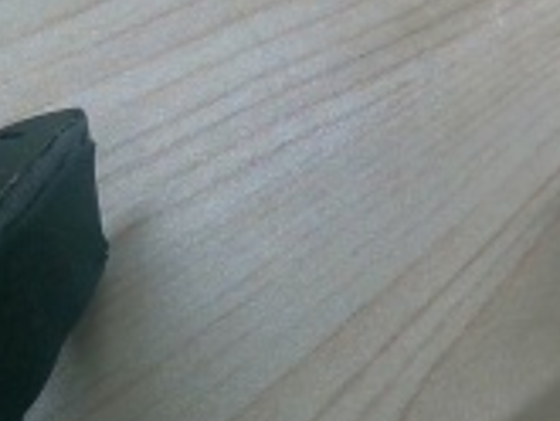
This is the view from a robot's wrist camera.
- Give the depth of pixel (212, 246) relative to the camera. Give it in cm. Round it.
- 11 cm
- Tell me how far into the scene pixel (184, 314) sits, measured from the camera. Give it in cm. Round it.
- 10 cm
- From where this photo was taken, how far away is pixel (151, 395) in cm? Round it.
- 10 cm
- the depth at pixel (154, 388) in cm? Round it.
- 10 cm
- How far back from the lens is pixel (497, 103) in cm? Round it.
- 11 cm
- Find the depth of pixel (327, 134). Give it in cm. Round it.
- 11 cm
